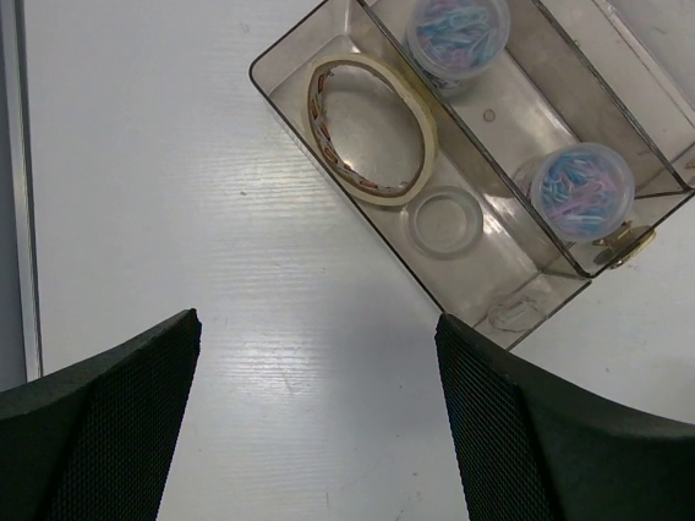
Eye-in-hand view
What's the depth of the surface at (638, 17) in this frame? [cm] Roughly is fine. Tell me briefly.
Depth: 33 cm.
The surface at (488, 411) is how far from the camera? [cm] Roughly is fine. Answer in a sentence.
It's roughly 10 cm from the lens.
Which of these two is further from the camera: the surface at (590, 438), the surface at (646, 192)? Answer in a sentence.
I'd go with the surface at (646, 192).
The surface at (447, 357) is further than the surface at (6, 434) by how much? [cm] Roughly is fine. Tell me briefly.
7 cm.
